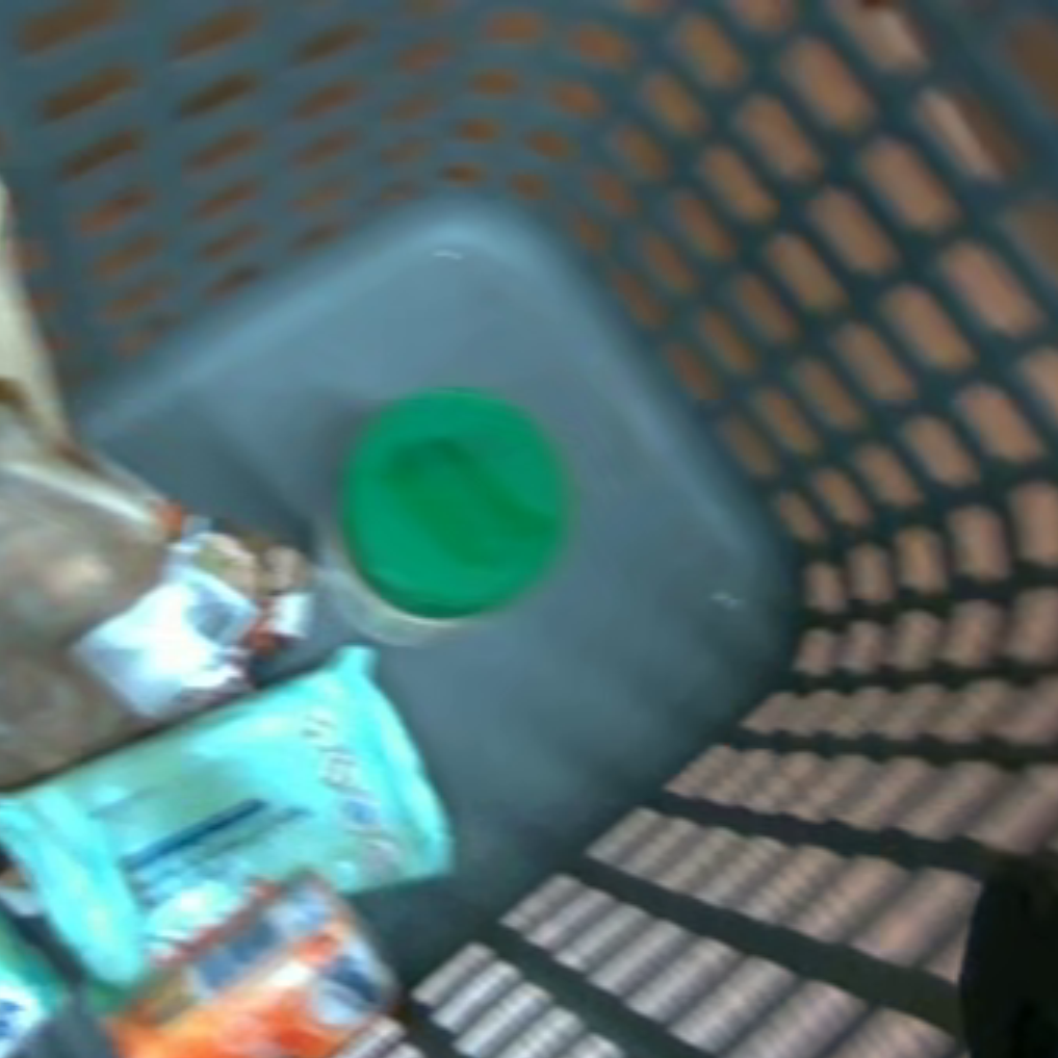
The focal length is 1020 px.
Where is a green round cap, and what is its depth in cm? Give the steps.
Position in the image: (454, 516)
Endpoints: (344, 504), (569, 504)
Apparent span = 569 - 344 = 225 px
True span ≈ 6.6 cm
Depth = focal length × true span / apparent span = 1020 × 6.6 / 225 = 29.9 cm
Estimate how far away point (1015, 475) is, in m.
0.29
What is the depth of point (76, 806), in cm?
31.0
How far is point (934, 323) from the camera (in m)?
0.28
